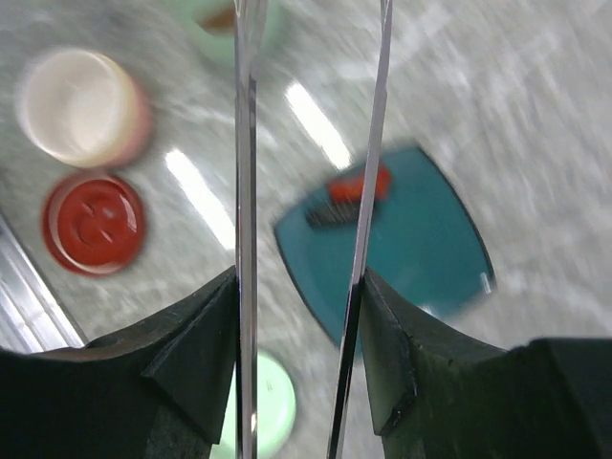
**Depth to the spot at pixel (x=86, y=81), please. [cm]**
~40.1 cm.

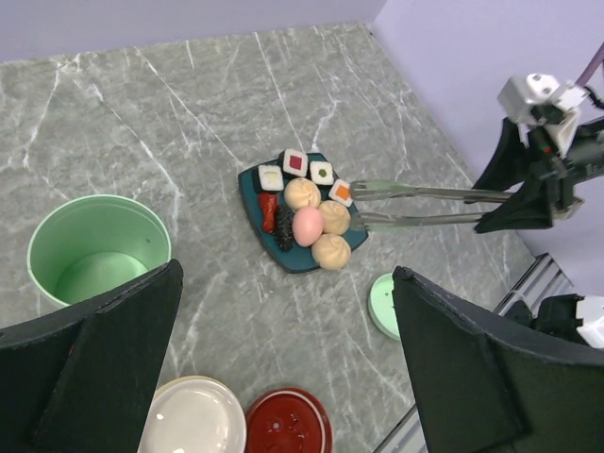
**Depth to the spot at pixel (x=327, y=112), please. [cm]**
~71.9 cm.

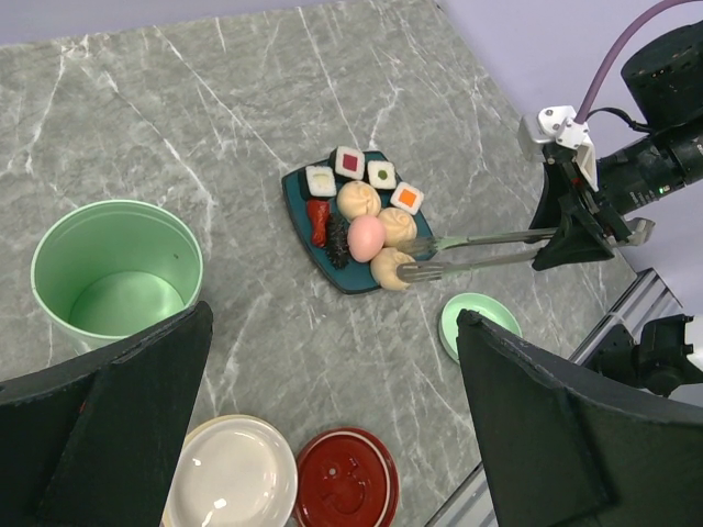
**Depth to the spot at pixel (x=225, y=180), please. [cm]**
~52.6 cm.

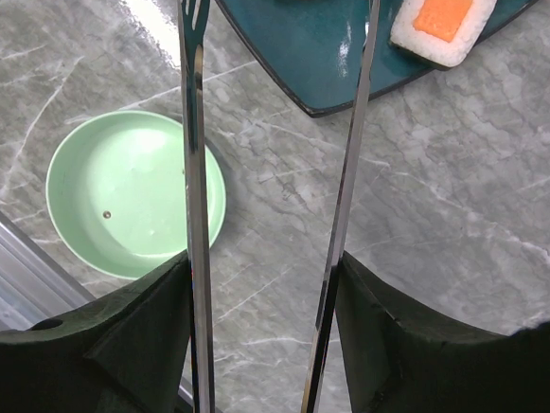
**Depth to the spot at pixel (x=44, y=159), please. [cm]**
~27.6 cm.

